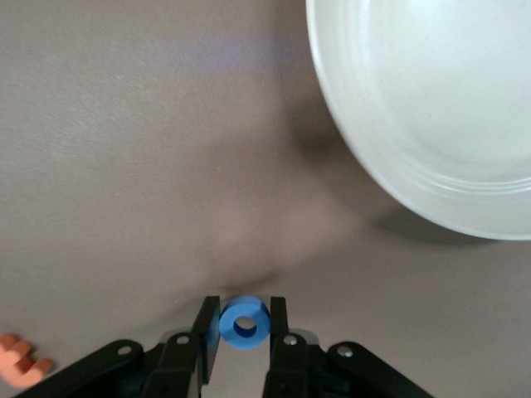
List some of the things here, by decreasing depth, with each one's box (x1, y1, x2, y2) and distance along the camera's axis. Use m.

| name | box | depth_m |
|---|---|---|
| orange plastic part | [0, 333, 53, 388] | 0.166 |
| white bowl | [307, 0, 531, 240] | 0.146 |

